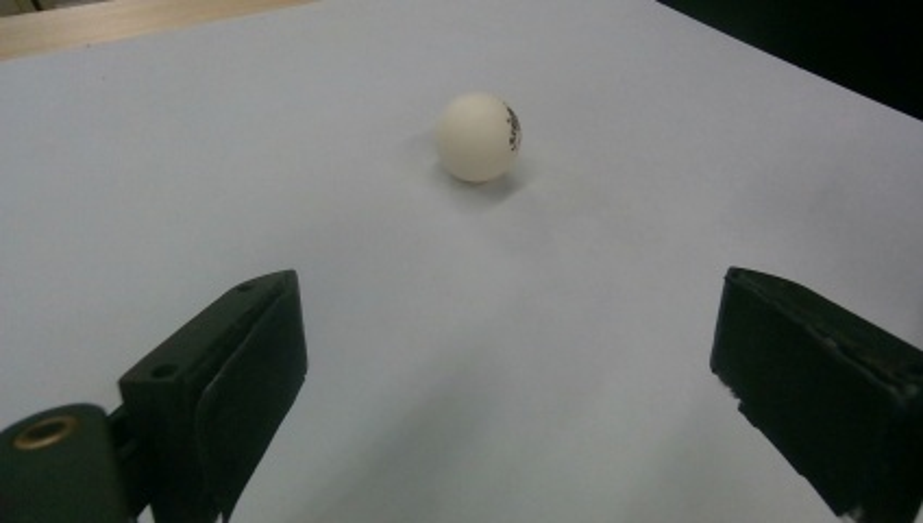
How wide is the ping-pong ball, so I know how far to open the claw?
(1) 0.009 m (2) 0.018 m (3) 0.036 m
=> 3
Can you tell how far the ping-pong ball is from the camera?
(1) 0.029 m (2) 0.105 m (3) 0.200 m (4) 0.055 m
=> 3
